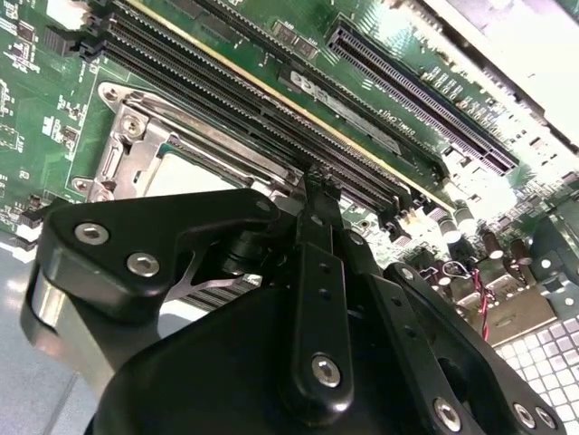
- closer one (the point at (x=531, y=81), the point at (x=274, y=278)): The point at (x=531, y=81).
- more remote of the point at (x=268, y=83) and the point at (x=80, y=191): The point at (x=80, y=191).
- the point at (x=244, y=345) depth (from camera): 6.9 centimeters.
- greater camera distance (the point at (x=491, y=285), the point at (x=164, y=246)): The point at (x=491, y=285).
- real distance the point at (x=244, y=345) to the point at (x=491, y=285): 15.7 centimeters.
- spatial distance the point at (x=268, y=83) to the point at (x=531, y=81): 6.6 centimeters.
